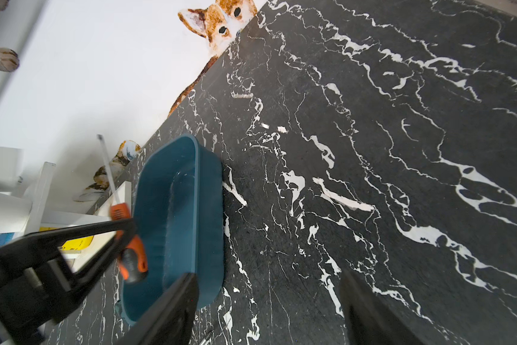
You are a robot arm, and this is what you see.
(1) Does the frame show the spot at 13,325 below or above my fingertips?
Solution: Below
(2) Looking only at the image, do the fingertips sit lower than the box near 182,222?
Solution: Yes
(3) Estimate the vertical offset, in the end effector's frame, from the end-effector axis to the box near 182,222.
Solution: 16.1 cm down
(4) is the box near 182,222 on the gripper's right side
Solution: No
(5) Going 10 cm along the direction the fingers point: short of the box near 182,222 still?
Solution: Yes
